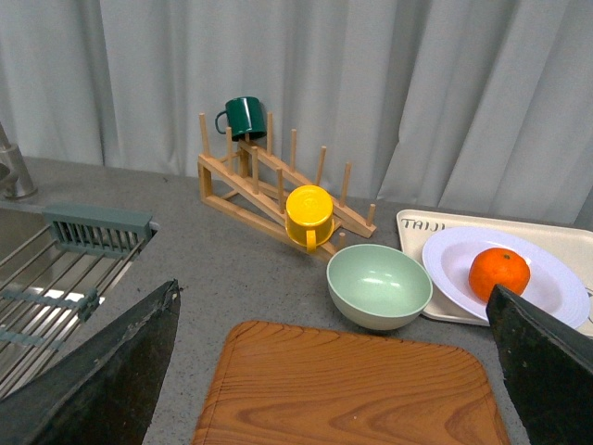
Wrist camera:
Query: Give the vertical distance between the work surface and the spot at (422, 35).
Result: roughly 12 inches
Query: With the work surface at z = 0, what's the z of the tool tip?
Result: roughly 12 inches
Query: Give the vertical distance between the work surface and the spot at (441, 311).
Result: roughly 0 inches
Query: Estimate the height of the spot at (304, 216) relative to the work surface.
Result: roughly 4 inches
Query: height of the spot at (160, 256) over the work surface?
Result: roughly 0 inches
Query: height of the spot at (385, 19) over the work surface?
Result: roughly 13 inches
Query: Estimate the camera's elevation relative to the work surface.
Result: roughly 15 inches
